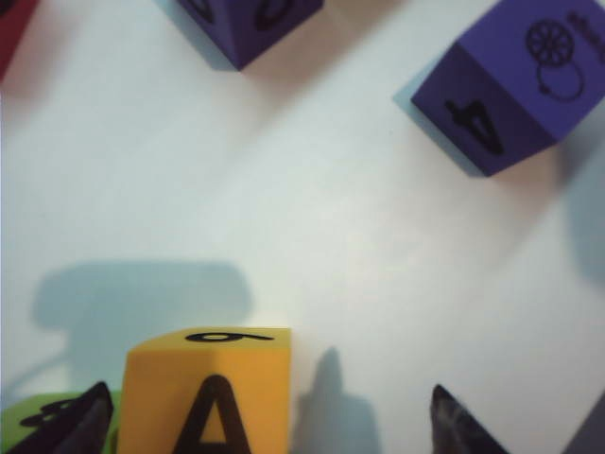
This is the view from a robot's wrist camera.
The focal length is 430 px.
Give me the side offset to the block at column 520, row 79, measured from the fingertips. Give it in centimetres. Maybe 8.0 centimetres right.
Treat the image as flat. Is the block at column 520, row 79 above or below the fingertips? In the image, the block at column 520, row 79 is above the fingertips.
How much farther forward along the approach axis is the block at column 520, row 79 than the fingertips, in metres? 0.089 metres.
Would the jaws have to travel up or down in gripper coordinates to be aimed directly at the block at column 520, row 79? It's up.
